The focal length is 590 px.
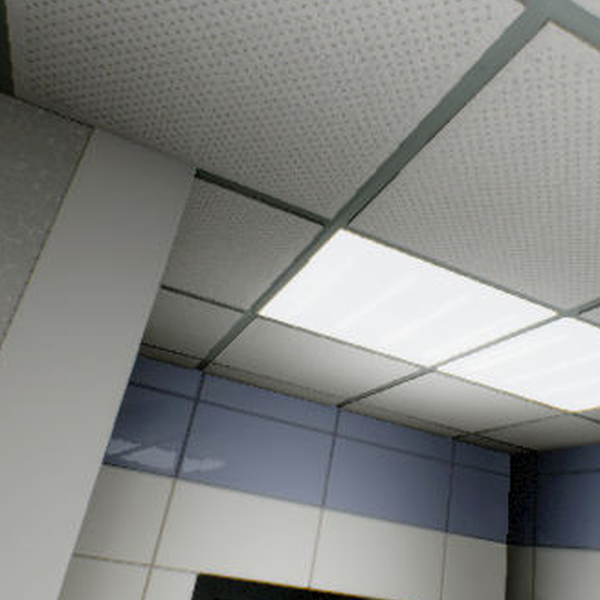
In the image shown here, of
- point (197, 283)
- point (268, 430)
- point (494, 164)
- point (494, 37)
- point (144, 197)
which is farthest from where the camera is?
point (268, 430)

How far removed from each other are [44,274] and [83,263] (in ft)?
0.31

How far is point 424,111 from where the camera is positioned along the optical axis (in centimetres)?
138

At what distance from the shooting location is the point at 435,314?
95.8 inches

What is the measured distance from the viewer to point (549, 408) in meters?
3.32

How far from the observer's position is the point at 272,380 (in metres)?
3.86

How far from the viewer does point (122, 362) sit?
5.10ft

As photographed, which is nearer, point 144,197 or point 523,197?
point 523,197

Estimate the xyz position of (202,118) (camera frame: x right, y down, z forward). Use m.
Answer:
(-0.25, -0.48, 1.59)

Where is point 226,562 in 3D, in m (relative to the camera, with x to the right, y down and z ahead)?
(-0.43, 1.61, 3.68)

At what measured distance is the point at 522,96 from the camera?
1275mm

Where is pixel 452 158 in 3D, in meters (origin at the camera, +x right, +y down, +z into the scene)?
(0.41, -0.37, 1.52)

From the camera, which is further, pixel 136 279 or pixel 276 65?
pixel 136 279

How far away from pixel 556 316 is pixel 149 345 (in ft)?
7.85

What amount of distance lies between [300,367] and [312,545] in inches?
50.4

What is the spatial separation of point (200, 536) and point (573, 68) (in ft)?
11.0

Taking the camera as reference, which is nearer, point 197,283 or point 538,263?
point 538,263

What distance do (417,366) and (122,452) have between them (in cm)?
188

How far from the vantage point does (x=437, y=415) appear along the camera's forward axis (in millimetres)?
3919

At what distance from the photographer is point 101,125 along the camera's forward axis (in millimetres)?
1719

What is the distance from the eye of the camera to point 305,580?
3.79m

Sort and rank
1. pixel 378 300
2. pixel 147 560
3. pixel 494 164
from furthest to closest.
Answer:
pixel 147 560
pixel 378 300
pixel 494 164

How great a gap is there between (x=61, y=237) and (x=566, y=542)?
3.76 metres
